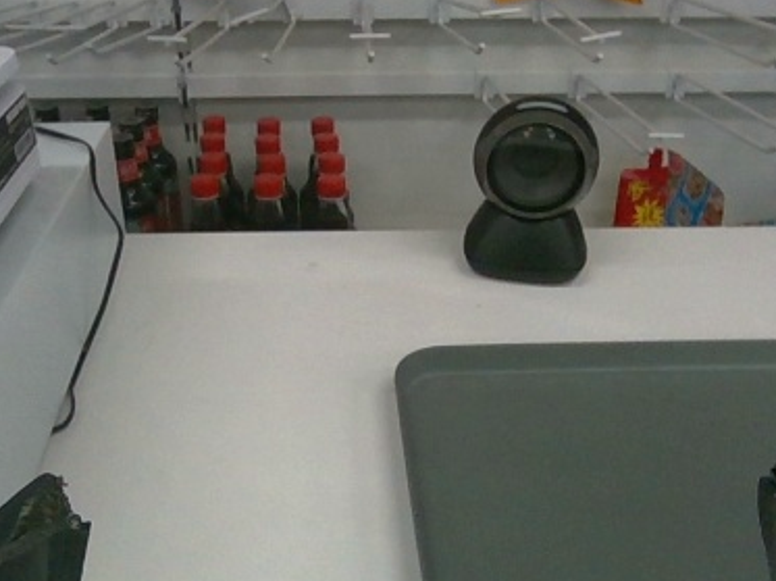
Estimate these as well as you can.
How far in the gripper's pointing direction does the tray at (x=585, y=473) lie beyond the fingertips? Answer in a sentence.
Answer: Along the gripper's pointing direction, the tray at (x=585, y=473) lies ahead of the fingertips by 26 centimeters.
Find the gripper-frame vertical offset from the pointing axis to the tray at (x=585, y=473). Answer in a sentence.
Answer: The TCP, moving up or down in the gripper's own frame to center on the tray at (x=585, y=473), needs to go 24 centimeters down.
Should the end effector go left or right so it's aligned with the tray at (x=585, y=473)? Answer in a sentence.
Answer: To reach the tray at (x=585, y=473), the hand has to go right.
